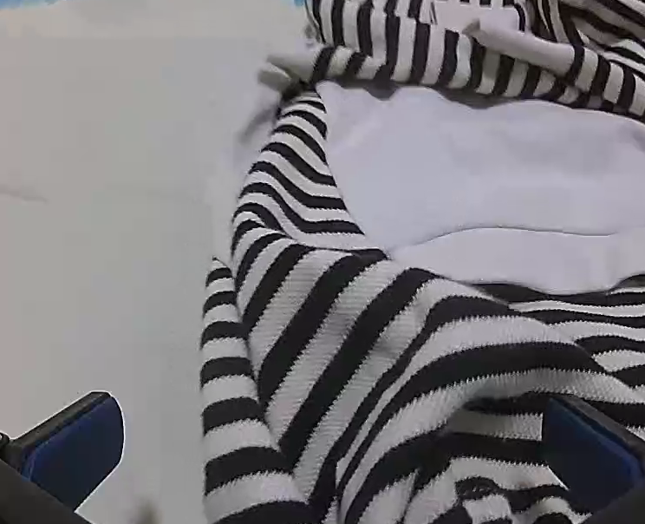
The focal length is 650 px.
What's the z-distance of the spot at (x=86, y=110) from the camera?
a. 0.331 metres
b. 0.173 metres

a. 0.331 metres

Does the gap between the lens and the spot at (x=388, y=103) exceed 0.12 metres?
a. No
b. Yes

b. Yes

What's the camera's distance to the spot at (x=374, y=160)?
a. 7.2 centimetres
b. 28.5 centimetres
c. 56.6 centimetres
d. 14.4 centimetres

b. 28.5 centimetres

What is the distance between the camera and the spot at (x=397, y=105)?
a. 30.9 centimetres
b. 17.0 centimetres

a. 30.9 centimetres

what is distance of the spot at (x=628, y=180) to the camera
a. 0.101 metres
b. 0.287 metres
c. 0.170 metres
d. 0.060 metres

b. 0.287 metres

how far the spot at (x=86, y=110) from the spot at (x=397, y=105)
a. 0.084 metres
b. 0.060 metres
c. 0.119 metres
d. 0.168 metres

d. 0.168 metres

